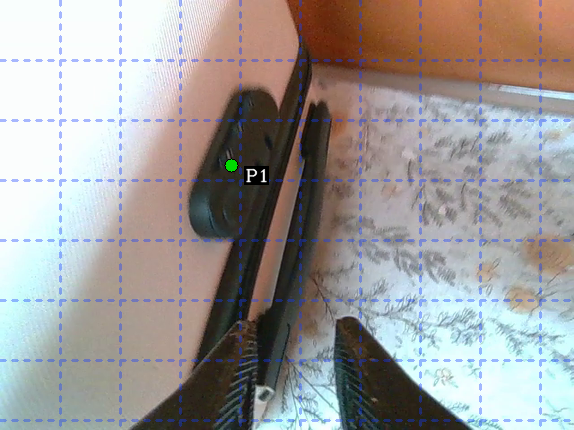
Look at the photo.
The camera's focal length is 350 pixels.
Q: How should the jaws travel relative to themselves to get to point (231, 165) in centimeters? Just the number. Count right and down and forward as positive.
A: -2.7, -2.3, +7.8
